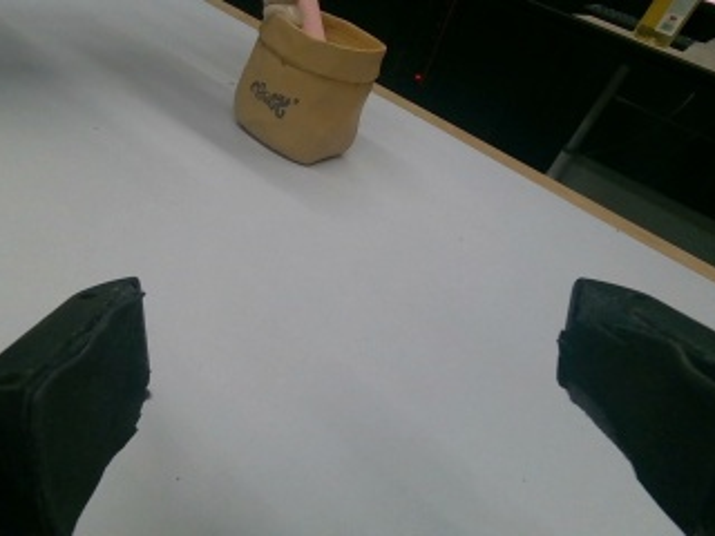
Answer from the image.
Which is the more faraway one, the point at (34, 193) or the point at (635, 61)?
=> point at (635, 61)
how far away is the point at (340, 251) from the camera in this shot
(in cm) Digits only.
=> 25.3
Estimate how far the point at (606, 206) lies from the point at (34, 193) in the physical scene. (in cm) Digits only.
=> 173.0
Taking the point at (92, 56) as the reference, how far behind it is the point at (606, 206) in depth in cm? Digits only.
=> 130.7
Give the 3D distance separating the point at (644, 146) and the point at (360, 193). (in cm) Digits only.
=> 152.5
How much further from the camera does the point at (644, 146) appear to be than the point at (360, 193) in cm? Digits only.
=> 122.4
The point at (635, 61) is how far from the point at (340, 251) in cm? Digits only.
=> 98.4
